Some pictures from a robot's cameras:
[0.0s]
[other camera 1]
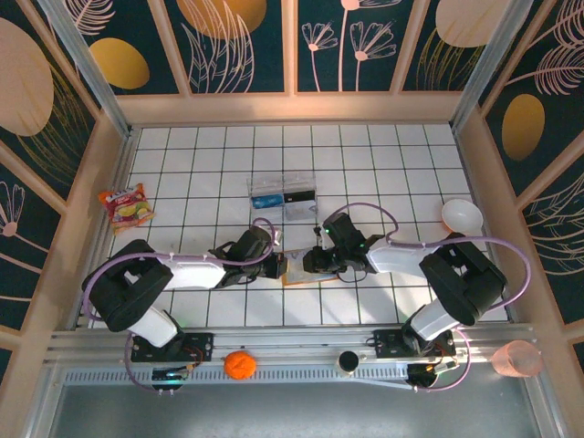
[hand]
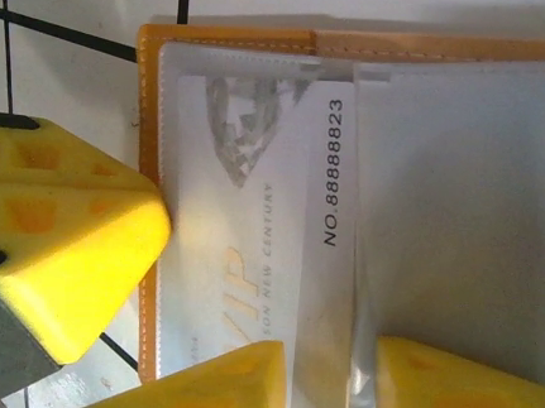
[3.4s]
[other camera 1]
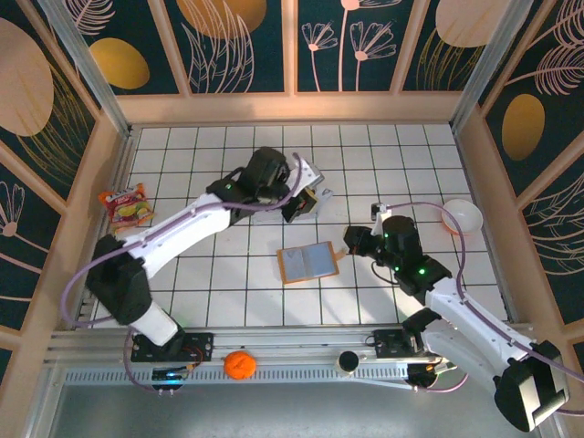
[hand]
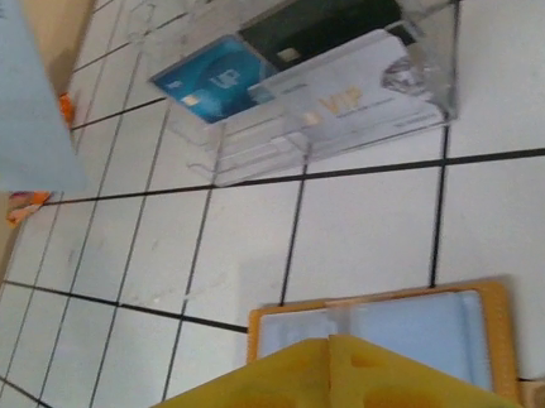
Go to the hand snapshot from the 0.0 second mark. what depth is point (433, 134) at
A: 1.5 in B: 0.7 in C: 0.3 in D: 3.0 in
D

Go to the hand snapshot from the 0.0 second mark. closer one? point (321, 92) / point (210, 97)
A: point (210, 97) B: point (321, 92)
B

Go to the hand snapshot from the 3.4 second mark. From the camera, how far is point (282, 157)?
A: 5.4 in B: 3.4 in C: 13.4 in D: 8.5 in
C

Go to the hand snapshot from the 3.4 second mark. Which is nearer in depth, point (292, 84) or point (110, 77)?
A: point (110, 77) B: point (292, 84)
B

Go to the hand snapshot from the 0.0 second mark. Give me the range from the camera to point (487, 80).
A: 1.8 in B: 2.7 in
B

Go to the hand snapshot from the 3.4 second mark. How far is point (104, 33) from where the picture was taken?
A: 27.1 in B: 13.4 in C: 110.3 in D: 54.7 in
A

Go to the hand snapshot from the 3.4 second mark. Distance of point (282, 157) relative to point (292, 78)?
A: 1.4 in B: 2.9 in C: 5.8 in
B

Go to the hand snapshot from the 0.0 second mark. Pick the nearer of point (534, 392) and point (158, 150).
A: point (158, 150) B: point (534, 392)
B

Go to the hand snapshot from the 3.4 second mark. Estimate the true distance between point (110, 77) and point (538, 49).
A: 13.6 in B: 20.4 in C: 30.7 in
B

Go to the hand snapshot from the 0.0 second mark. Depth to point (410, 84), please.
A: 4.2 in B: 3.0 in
B

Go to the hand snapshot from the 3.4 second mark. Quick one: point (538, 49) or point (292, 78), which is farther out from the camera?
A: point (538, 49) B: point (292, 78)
B

